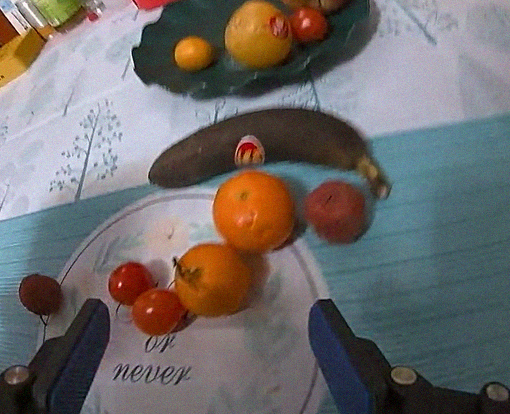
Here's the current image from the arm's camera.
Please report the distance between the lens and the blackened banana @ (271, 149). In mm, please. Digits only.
212
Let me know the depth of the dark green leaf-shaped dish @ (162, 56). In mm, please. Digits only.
325
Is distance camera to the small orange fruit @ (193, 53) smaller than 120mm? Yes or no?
no
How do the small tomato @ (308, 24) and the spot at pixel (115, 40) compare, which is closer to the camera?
small tomato @ (308, 24)
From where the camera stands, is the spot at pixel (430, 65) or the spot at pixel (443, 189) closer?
spot at pixel (443, 189)
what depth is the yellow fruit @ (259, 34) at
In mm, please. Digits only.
241
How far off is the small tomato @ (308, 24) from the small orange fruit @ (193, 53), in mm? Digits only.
103
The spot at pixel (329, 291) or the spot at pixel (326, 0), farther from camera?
spot at pixel (326, 0)
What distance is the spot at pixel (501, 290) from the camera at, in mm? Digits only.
149
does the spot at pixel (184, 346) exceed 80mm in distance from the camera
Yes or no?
yes
